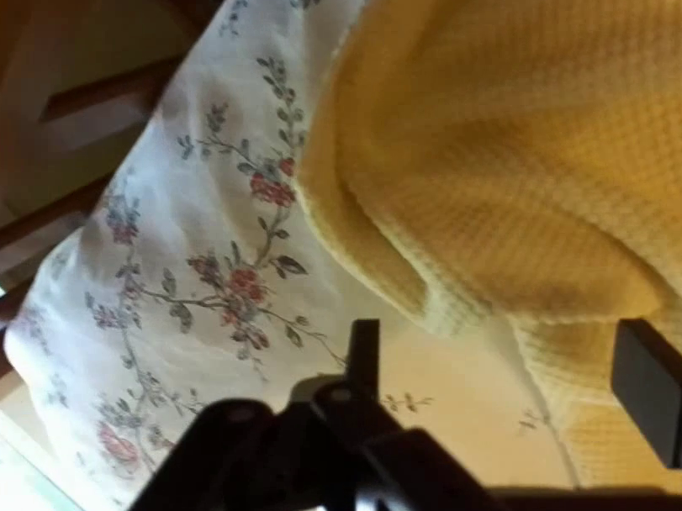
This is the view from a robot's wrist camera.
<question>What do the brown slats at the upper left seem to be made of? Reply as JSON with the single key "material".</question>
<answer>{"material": "wood"}</answer>
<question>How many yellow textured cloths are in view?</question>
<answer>There is one yellow textured cloth.</answer>
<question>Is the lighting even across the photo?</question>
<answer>No, it's uneven, with dark shadows</answer>
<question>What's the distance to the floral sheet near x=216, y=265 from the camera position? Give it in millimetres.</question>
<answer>319 millimetres</answer>
